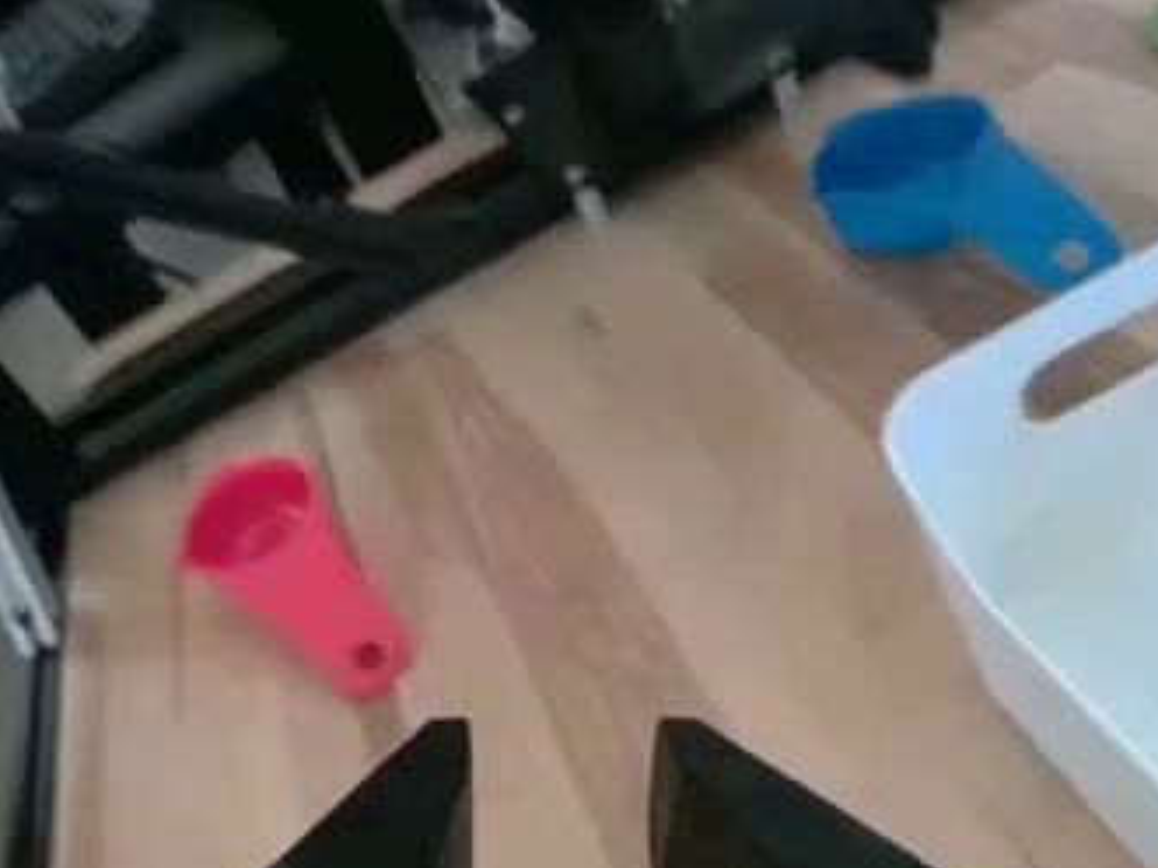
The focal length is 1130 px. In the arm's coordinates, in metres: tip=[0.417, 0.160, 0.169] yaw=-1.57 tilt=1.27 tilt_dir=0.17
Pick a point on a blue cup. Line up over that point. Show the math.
Blue cup: pixel (921, 180)
Where the gripper would land: below the picture
Offset right in the picture ~ 0.106 m
Offset up in the picture ~ 0.331 m
Picture right, in the arm's axes = (cos(yaw), sin(yaw)) = (cos(-1.57), sin(-1.57)) = (0.001, -1.000)
Picture up, in the arm's axes = (-sin(yaw), cos(yaw)) = (1.000, 0.001)
Move = offset right * picture right + offset up * picture up = 0.106 * (0.001, -1.000) + 0.331 * (1.000, 0.001) = (0.331, -0.106) m
Goal = tip + move = (0.417, 0.160) + (0.331, -0.106) = (0.748, 0.054) m
Length of the move = sqrt(0.331**2 + (-0.106)**2) = 0.348 m
Already lined up (within 0.02 m)? 0.348 >= 0.02, so no
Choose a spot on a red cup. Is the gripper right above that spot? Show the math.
Red cup: pixel (260, 540)
Where the gripper would land: below the picture
Offset right in the picture ~ -0.173 m
Offset up in the picture ~ 0.285 m
Picture right, in the arm's axes = (cos(yaw), sin(yaw)) = (cos(-1.57), sin(-1.57)) = (0.001, -1.000)
Picture up, in the arm's axes = (-sin(yaw), cos(yaw)) = (1.000, 0.001)
Move = offset right * picture right + offset up * picture up = -0.173 * (0.001, -1.000) + 0.285 * (1.000, 0.001) = (0.285, 0.173) m
Goal = tip + move = (0.417, 0.160) + (0.285, 0.173) = (0.702, 0.333) m
Length of the move = sqrt(0.285**2 + 0.173**2) = 0.333 m
Lined up (within 0.02 m)? 0.333 >= 0.02, so no
